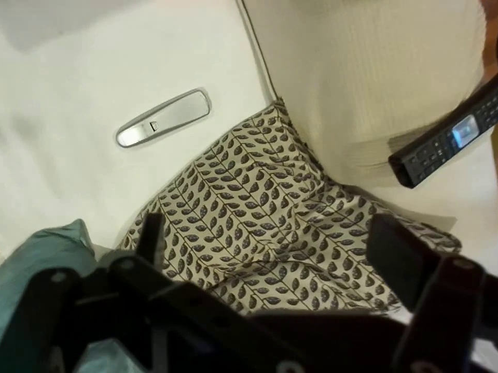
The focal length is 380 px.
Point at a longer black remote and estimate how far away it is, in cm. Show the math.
Pixel: (495, 100)
Endpoints: (447, 115), (468, 143)
Size in the image = sqrt((468 - 447)^2 + (143 - 115)^2) = 35 px
Real size ≈ 4.4 cm
Depth = focal length * real size / size in the image = 380 * 4.4 / 35 = 47.8 cm
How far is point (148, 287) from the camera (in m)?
0.103
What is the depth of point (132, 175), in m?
0.685
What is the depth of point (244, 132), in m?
0.651
